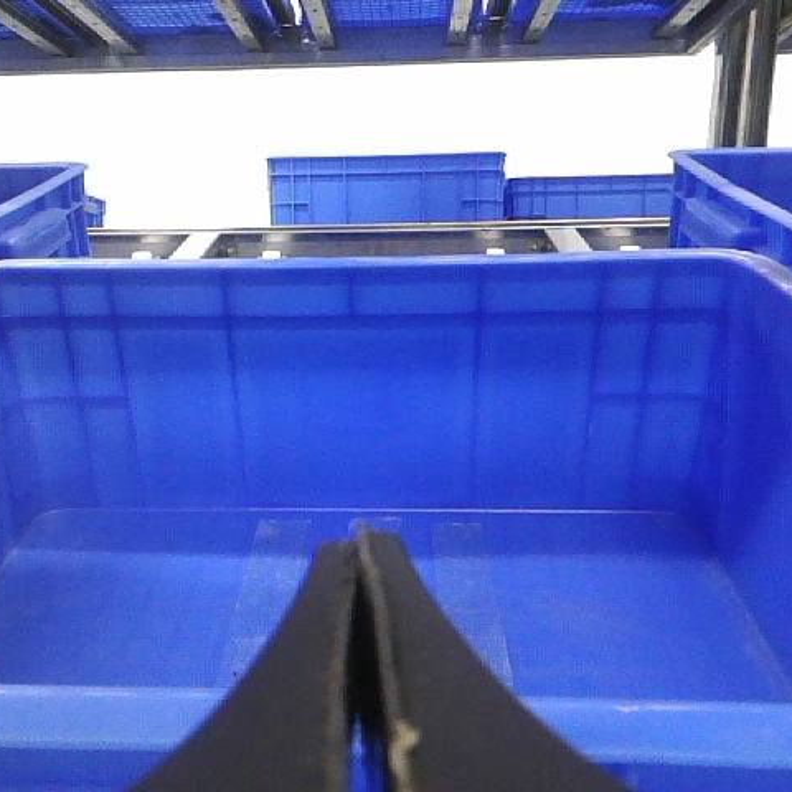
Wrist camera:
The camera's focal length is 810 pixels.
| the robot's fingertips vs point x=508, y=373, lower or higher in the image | lower |
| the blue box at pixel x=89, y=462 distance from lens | 48.1cm |
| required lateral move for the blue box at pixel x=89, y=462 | left |
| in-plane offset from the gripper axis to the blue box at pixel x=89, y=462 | 15.3cm left and 14.5cm down |
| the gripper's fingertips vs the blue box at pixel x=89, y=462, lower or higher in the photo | lower |
